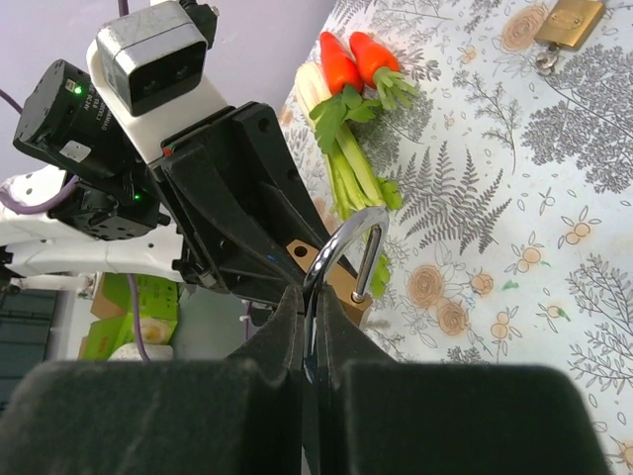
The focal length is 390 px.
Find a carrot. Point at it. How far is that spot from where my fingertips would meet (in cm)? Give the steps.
Where the fingertips would meet: pixel (313, 291), depth ~ 14.9 cm
Carrot: pixel (379, 66), depth ~ 42.9 cm
Forward = object depth - fingertip depth = 42.9 - 14.9 = 28.0 cm
Right of the fingertips ~ 7.1 cm
Down from the fingertips ~ -21.3 cm
Distance = sqrt(forward**2 + right**2 + down**2) = sqrt(28.0**2 + 7.1**2 + (-21.3)**2) = 35.9 cm
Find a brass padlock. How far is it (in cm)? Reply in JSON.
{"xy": [572, 20], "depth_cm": 28.5}
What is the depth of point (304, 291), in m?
0.134
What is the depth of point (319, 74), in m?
0.536
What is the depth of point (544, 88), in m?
0.302
